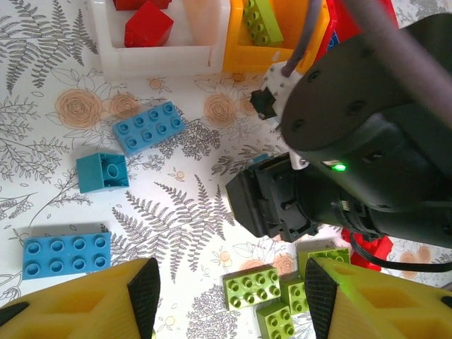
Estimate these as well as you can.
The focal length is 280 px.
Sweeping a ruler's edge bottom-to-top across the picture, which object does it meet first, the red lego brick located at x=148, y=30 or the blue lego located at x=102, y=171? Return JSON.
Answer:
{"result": "the blue lego"}
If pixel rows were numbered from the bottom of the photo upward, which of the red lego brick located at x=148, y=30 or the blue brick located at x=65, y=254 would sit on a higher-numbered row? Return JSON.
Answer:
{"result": "the red lego brick"}
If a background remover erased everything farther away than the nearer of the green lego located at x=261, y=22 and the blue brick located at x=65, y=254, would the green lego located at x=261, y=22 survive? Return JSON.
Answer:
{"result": "no"}
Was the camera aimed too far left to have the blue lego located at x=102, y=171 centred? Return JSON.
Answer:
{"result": "no"}
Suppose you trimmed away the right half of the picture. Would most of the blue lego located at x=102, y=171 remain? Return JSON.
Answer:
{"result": "yes"}
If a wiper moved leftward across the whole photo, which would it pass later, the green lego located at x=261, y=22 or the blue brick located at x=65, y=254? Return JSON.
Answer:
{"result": "the blue brick"}
